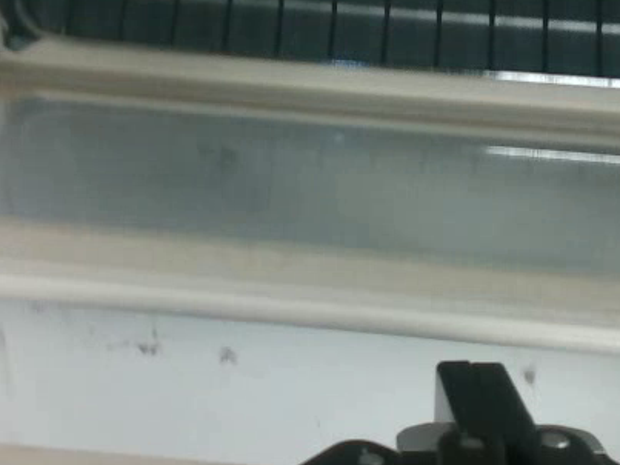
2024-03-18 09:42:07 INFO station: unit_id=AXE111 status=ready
How far off is the spot at 366,194 from whoever took this picture? Give it in centimetres.
Around 44.0 centimetres
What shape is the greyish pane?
It is a long, flat rectangle.
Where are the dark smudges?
On the white surface
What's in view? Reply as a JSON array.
["dark area with thin parallel bars", "beige frame", "greyish pane", "white panel", "black gripper"]
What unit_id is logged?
AXE111
